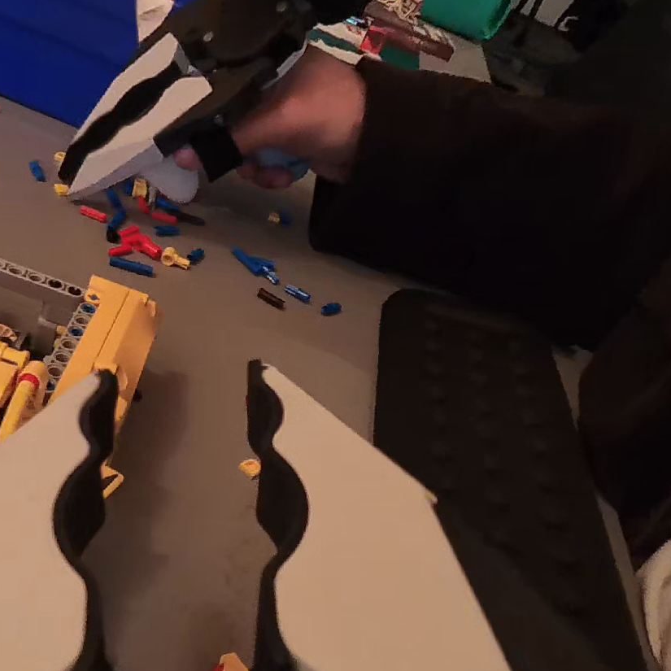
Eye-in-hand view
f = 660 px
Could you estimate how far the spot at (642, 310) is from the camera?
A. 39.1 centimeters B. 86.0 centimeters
A. 39.1 centimeters
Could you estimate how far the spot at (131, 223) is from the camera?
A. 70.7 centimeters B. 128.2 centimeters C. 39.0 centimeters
C. 39.0 centimeters
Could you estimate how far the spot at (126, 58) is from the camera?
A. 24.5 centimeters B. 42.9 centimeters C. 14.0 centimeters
B. 42.9 centimeters
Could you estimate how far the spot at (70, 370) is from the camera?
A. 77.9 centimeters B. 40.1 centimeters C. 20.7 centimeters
C. 20.7 centimeters
